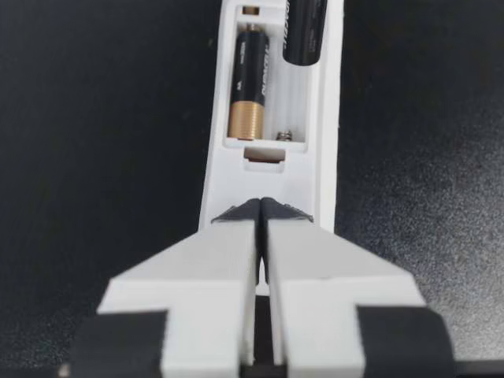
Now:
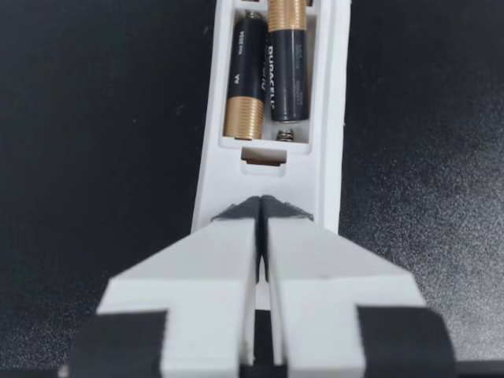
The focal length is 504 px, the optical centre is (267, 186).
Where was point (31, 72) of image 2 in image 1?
[51, 83]
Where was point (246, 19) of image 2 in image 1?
[247, 31]
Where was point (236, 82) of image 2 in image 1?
[239, 88]
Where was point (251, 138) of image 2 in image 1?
[253, 138]
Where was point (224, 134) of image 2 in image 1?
[228, 135]
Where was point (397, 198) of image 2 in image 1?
[388, 193]
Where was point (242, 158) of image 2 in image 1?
[244, 157]
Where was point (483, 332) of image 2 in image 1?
[469, 315]
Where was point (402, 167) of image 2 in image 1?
[393, 165]
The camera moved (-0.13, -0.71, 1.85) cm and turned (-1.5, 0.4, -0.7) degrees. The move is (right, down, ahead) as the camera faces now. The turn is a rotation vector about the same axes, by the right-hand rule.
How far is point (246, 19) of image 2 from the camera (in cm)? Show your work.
Same point in image 1: (247, 31)
Lens distortion: small
Corrected for the turn = (247, 31) rotated by (1.5, -0.4, 0.7) degrees = (245, 16)
Parallax in y = 16 - 19 = -3 px, too small to triangulate
Depth by eye: about 20.2 cm
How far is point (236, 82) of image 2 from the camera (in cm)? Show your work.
Same point in image 1: (239, 88)
Lens distortion: small
Corrected for the turn = (239, 88) rotated by (1.5, -0.4, 0.7) degrees = (237, 74)
Parallax in y = 74 - 82 = -8 px, too small to triangulate
Depth by eye: about 19.8 cm
